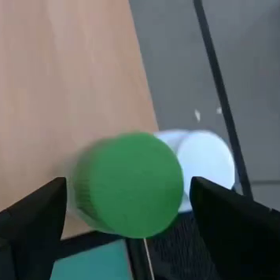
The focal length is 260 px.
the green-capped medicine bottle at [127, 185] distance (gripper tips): 0.005 m
